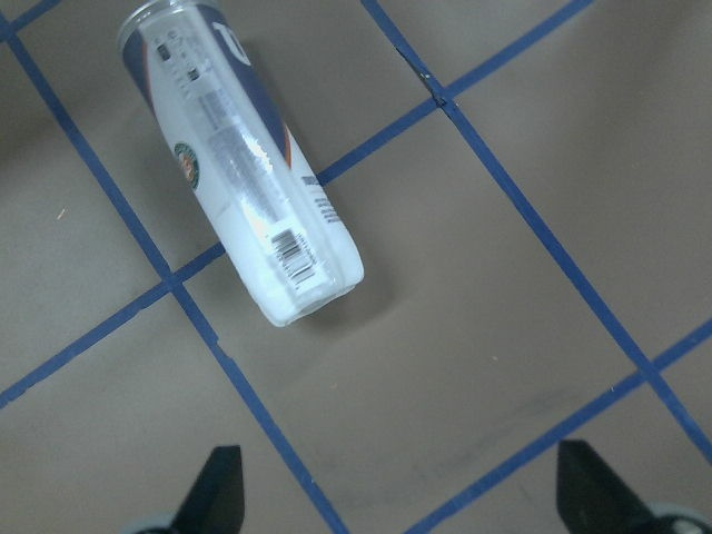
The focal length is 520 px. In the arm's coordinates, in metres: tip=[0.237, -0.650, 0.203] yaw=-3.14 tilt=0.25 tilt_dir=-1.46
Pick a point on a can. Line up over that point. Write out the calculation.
Can: pixel (287, 244)
Going straight down, the gripper lands at: (385, 388)
Offset right in the picture ≈ -0.056 m
Offset up in the picture ≈ 0.092 m
Picture right, in the arm's axes = (cos(yaw), sin(yaw)) = (cos(-3.14), sin(-3.14)) = (-1.000, -0.002)
Picture up, in the arm's axes = (-sin(yaw), cos(yaw)) = (0.002, -1.000)
Move = offset right × picture right + offset up × picture up = -0.056 × (-1.000, -0.002) + 0.092 × (0.002, -1.000) = (0.056, -0.092) m
New position = tip + move = (0.237, -0.650) + (0.056, -0.092) = (0.293, -0.742) m
Distance to move = √(0.056² + (-0.092)²) = 0.108 m
Already lined up (within 0.02 m)? 0.108 ≥ 0.02, so no
